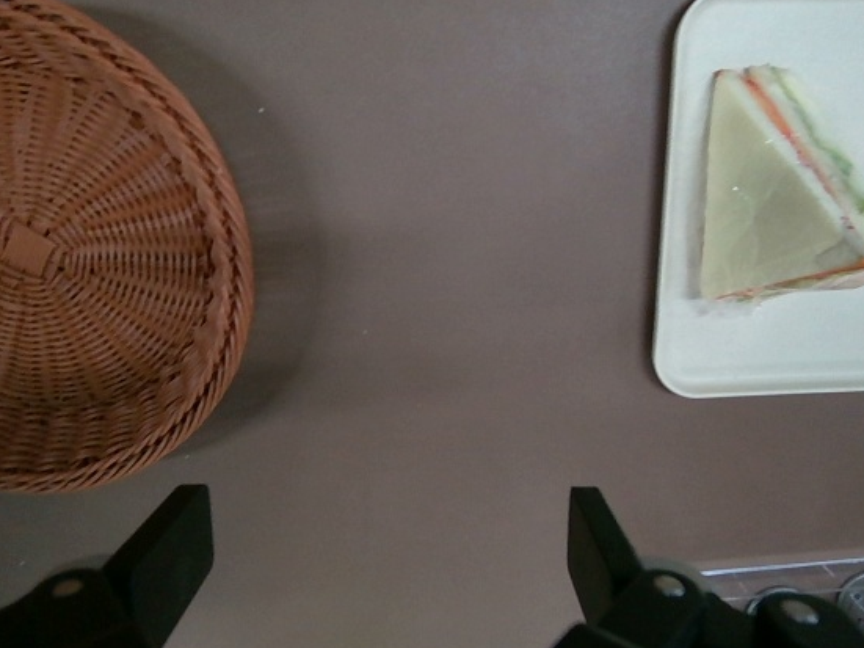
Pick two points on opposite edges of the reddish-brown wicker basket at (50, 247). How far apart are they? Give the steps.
Real span ~ 26.7 cm
Edge pixels: (94, 22), (94, 485)
Span in pixels = 485 - 22 = 463 px
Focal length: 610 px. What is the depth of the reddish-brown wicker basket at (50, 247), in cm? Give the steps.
Depth = focal length * real span / span in pixels = 610 * 26.7 / 463 = 35.2 cm
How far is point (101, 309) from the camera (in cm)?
38.7
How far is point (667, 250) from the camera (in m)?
0.402
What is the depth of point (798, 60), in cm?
37.6
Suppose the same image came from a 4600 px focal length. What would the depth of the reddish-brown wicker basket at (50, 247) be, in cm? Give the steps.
Depth = focal length * real span / span in pixels = 4600 * 26.7 / 463 = 265.3 cm
